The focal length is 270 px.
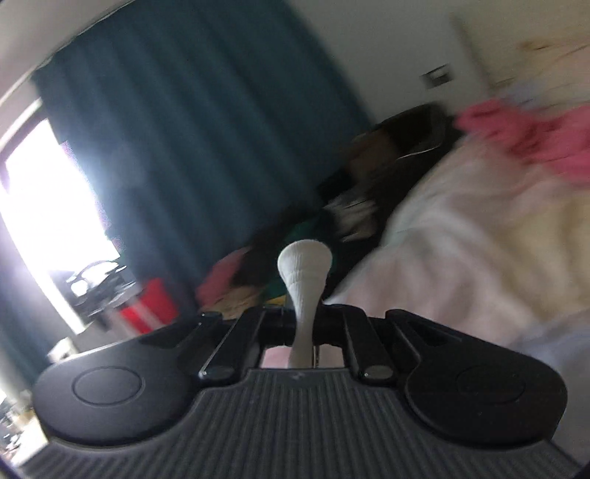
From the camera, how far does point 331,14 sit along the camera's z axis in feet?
4.327

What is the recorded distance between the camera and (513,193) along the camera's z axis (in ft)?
1.414

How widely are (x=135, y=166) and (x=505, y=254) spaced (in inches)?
64.26

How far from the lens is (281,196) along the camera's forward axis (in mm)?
1568

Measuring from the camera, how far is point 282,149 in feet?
5.059

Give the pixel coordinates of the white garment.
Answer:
(304, 273)

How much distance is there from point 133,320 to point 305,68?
1747 mm

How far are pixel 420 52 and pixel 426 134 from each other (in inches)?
18.30

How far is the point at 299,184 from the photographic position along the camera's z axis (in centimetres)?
158.5

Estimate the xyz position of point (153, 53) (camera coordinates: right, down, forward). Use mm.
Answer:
(-943, -1151, 1261)

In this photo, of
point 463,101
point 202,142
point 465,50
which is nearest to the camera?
point 465,50

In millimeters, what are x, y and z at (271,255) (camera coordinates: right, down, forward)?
(-143, 90, 1231)

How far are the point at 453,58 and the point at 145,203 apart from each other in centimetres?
177.5

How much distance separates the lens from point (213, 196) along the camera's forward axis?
4.778 ft

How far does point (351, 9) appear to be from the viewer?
46.82 inches

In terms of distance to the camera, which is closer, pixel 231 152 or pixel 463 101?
pixel 463 101

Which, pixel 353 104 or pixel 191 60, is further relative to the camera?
pixel 353 104

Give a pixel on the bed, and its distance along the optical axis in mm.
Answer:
(461,258), 402 mm

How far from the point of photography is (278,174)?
1.563 metres
